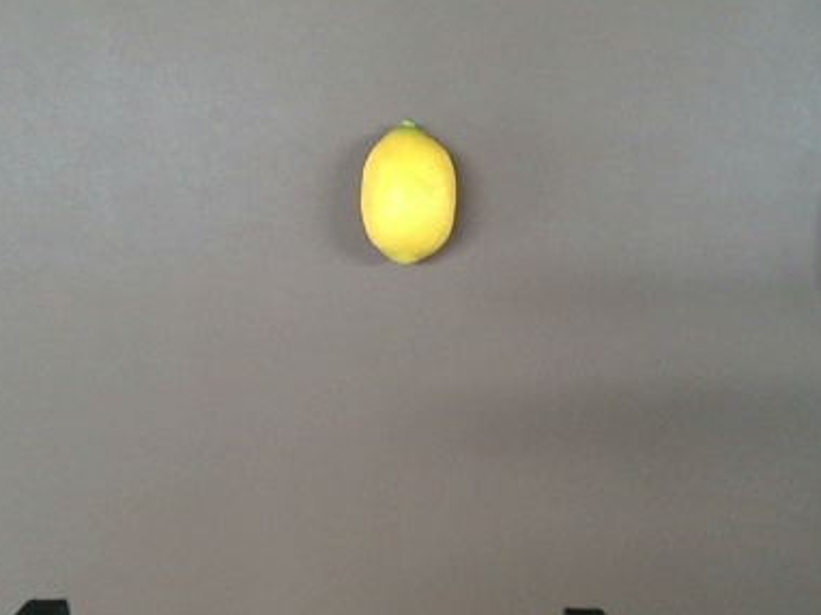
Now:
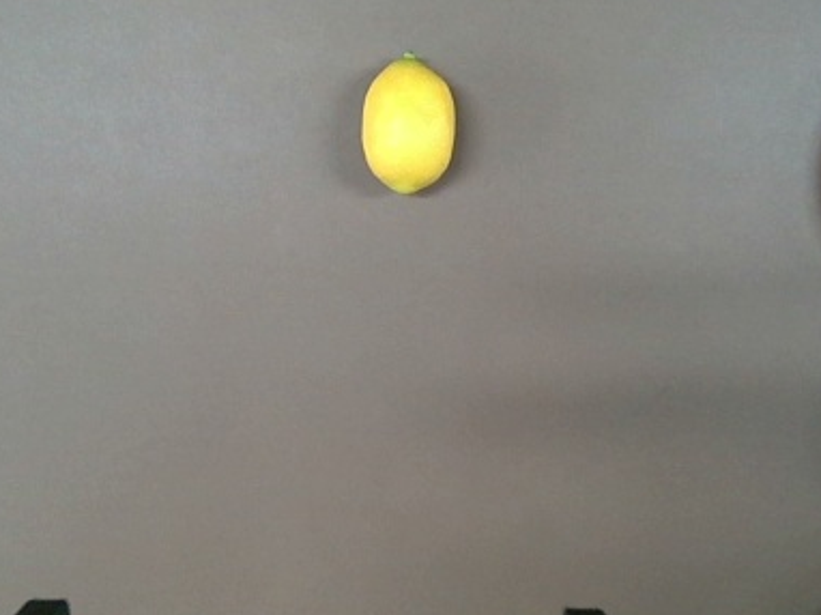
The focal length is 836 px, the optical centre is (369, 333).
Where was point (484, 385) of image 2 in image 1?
[488, 455]
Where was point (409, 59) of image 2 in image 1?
[409, 127]
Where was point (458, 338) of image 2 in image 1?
[461, 407]
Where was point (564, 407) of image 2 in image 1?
[570, 476]
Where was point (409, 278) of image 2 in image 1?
[410, 346]
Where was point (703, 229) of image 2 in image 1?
[710, 294]
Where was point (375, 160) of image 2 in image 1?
[374, 230]
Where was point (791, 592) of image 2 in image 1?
out of view
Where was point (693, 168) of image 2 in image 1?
[699, 233]
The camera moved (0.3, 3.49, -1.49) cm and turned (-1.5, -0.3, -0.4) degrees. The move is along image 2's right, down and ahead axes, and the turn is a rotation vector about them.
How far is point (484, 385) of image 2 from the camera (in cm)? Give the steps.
Match in image 1: (488, 455)
Lens distortion: small
Corrected for the turn = (488, 455) rotated by (1.5, 0.3, 0.4) degrees = (491, 434)
Shift in y = 434 − 385 = 49 px
Pixels from centre = 434 − 333 = 101 px
Depth = (focal length × move down − pixels from centre × move ahead) ÷ shift = (836 × 3.49 − 101 × (-1.49)) ÷ 49 = (2917.64 − (-150.49)) ÷ 49 = 3068.13 ÷ 49 = 62.6 cm
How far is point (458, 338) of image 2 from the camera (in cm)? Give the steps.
Match in image 1: (461, 407)
Lens distortion: small
Corrected for the turn = (461, 407) rotated by (1.5, 0.3, 0.4) degrees = (465, 386)
Shift in y = 386 − 338 = 48 px
Pixels from centre = 386 − 333 = 53 px
Depth = (focal length × move down − pixels from centre × move ahead) ÷ shift = (836 × 3.49 − 53 × (-1.49)) ÷ 48 = (2917.64 − (-78.97)) ÷ 48 = 2996.61 ÷ 48 = 62.4 cm
